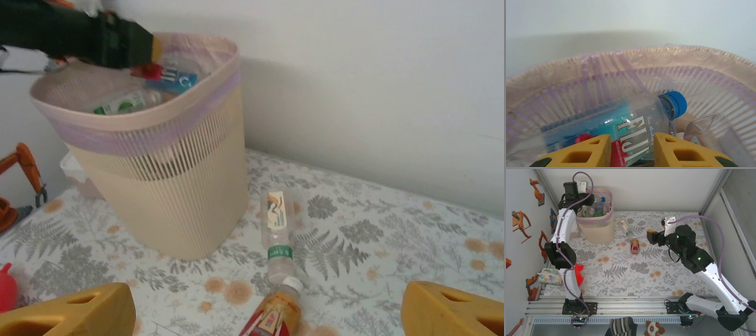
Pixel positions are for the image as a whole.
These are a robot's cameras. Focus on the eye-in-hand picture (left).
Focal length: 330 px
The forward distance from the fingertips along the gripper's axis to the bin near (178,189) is 32.2cm.
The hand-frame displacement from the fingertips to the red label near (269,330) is 0.4cm to the right, 27.5cm down and 21.2cm forward.
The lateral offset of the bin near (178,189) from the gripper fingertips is 11.9cm to the left.
